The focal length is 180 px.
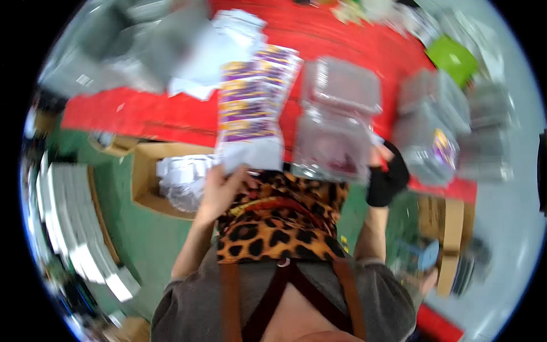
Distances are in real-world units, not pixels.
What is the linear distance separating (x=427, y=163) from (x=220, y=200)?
0.487 meters

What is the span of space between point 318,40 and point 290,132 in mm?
334

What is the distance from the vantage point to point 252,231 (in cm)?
28.7

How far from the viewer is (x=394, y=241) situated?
1.604 m

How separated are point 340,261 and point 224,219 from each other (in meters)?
0.387

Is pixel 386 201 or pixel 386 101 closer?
pixel 386 201

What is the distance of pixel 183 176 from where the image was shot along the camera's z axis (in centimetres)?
118.7

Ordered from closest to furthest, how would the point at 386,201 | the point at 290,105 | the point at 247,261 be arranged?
the point at 247,261, the point at 386,201, the point at 290,105

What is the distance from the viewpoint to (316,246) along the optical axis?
0.842ft

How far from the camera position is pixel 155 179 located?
114.4cm

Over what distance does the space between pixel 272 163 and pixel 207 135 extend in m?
0.195

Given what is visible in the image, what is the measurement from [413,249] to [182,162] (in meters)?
2.624

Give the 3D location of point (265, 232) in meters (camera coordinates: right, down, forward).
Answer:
(-0.033, 0.100, 0.282)

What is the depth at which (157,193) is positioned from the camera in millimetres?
1183

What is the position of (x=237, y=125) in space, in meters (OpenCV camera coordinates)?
(-0.098, -0.097, 0.338)

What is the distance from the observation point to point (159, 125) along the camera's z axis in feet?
1.200

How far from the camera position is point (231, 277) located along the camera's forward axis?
188mm

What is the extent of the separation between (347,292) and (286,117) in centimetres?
38.8

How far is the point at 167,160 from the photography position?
1120 mm

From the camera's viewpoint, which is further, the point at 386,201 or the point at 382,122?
the point at 382,122

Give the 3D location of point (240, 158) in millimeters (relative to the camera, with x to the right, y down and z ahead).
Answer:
(-82, -26, 310)

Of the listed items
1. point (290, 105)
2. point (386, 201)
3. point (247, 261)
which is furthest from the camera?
point (290, 105)

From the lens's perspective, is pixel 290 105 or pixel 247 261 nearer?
pixel 247 261
